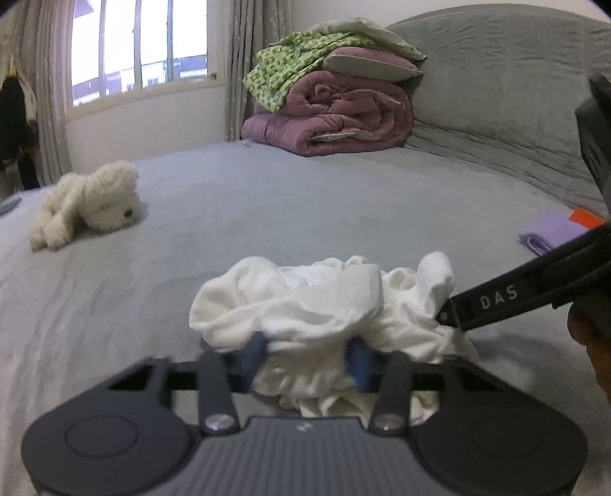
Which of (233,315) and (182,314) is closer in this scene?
(233,315)

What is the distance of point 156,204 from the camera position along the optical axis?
1.709ft

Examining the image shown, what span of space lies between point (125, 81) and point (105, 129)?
0.471m

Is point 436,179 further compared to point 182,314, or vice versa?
point 436,179

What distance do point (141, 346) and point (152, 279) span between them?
104 millimetres

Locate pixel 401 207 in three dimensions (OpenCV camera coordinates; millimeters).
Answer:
(157, -67, 451)

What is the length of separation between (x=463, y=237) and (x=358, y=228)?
5.83 inches

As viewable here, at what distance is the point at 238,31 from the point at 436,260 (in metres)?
2.489

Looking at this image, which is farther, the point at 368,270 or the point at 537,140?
the point at 537,140

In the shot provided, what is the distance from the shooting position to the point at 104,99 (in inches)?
68.13

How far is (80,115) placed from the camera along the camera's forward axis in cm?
167.7

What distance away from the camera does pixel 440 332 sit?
142 millimetres

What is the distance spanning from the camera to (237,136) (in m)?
2.166

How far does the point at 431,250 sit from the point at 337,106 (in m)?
0.745

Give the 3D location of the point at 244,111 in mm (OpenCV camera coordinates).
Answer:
(-490, -1110, 2125)

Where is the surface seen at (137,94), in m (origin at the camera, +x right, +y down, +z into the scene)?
(-1.378, -1.305, 1.849)

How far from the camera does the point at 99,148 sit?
1871 millimetres

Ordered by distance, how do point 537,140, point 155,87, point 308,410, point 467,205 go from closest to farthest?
1. point 308,410
2. point 467,205
3. point 537,140
4. point 155,87

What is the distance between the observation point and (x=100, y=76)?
1.691m

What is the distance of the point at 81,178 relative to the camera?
0.429 metres

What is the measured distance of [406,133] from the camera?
3.335 ft

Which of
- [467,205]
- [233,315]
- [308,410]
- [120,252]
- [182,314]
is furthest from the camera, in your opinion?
[467,205]

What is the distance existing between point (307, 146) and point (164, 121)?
1.799 m
